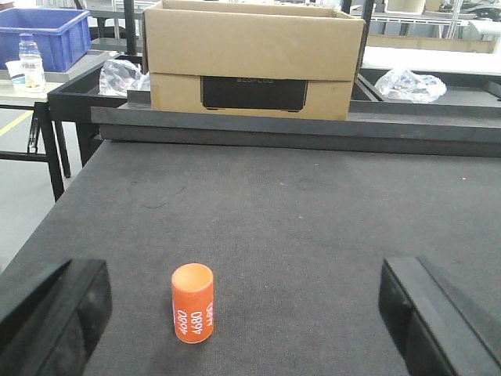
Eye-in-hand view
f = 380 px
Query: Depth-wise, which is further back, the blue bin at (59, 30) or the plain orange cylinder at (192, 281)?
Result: It's the blue bin.
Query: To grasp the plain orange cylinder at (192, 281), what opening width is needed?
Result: About 1.7 inches.
